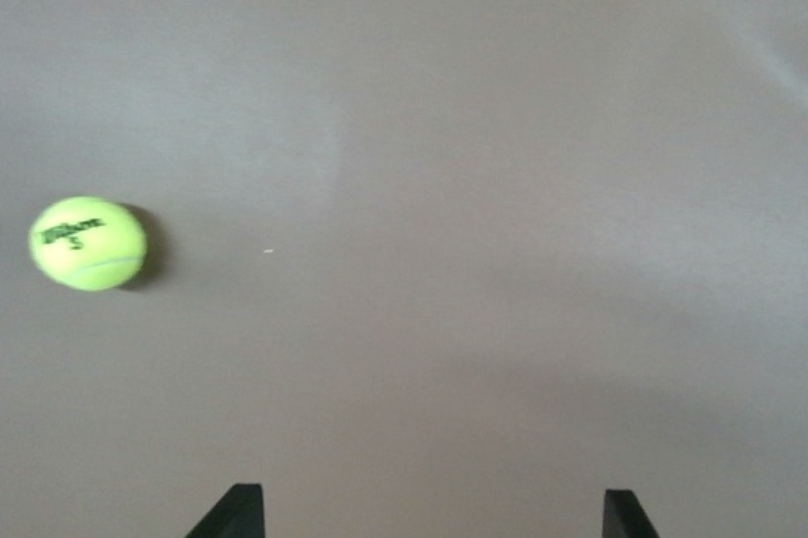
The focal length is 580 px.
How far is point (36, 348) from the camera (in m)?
0.467
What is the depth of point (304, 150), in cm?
45.8
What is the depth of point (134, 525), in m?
0.497
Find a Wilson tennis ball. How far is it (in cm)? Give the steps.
Location: (87, 241)
Opposite edges: (87, 196), (87, 290)
Apparent span = 290 - 196 = 94 px
True span ≈ 6.7 cm
Depth = focal length · true span / apparent span = 580 · 6.7 / 94 = 41.3 cm
